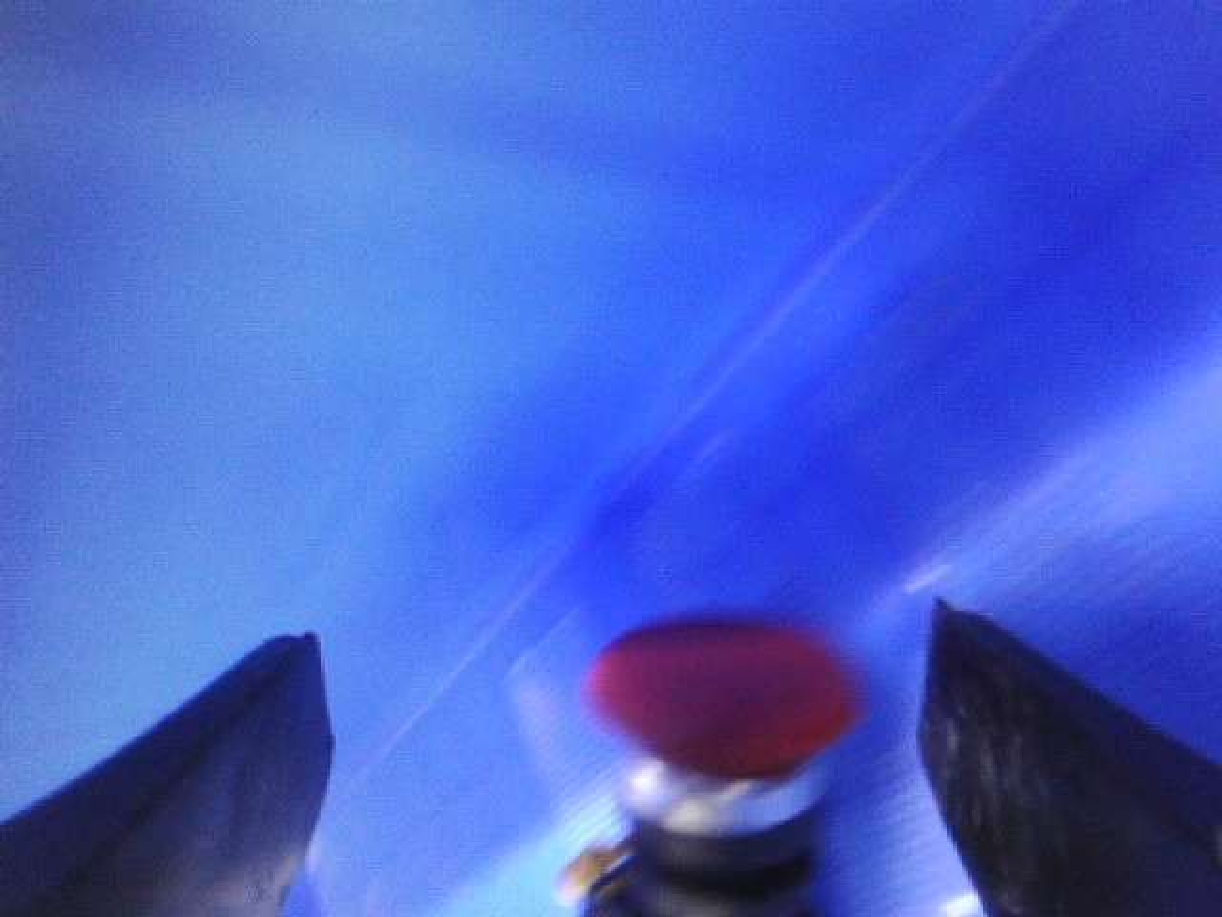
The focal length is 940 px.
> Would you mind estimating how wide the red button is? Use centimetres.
2.3
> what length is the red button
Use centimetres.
3.7
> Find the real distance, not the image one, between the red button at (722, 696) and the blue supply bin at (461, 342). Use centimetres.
6.0
